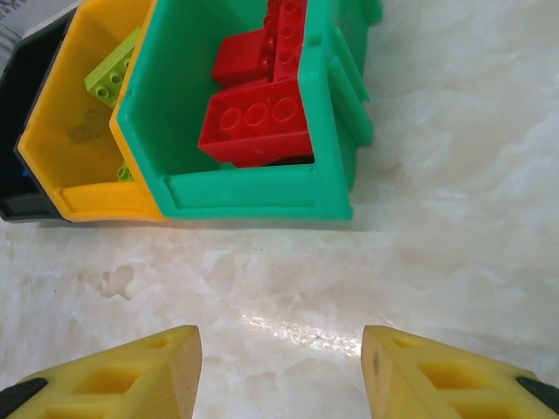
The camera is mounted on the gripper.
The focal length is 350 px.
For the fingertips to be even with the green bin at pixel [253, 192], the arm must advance 9.5 cm.
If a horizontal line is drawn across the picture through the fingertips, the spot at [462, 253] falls above it.
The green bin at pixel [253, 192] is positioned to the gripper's left.
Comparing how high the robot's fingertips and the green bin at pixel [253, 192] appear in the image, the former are lower.
